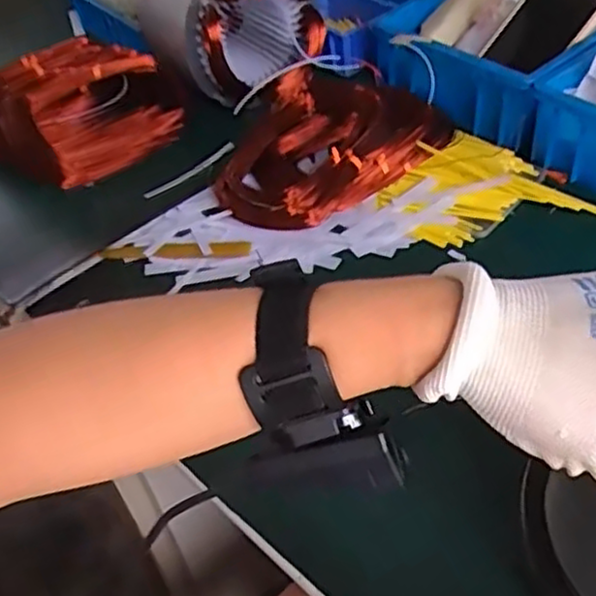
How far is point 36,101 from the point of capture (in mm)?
722

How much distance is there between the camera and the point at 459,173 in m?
0.653

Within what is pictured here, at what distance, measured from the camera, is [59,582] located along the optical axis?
1217 mm

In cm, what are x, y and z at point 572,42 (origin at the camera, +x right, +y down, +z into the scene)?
(27.0, -25.2, 68.3)

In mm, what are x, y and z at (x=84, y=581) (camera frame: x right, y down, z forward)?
(-356, 477, 1213)

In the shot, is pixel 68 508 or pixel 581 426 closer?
pixel 581 426

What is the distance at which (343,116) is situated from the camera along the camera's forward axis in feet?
2.344

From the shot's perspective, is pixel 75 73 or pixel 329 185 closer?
pixel 329 185

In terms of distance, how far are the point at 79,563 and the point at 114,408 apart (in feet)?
3.451

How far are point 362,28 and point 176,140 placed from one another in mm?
229

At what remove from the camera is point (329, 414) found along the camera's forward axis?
29.6 cm

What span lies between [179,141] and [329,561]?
18.08 inches

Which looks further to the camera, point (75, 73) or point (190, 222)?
point (75, 73)

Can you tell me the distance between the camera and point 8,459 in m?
0.293

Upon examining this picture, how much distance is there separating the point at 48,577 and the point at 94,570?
7.7 centimetres

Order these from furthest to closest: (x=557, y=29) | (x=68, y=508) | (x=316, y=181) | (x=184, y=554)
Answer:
1. (x=68, y=508)
2. (x=184, y=554)
3. (x=557, y=29)
4. (x=316, y=181)

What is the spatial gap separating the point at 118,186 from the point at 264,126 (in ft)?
0.509

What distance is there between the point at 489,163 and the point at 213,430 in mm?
459

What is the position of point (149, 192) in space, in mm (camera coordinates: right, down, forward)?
(-138, -99, 679)

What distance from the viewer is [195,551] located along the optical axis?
101.5 centimetres

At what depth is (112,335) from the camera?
0.306 metres

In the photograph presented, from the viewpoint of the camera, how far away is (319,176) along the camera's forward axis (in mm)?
630

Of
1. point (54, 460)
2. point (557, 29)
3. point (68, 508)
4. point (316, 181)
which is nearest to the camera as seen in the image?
point (54, 460)
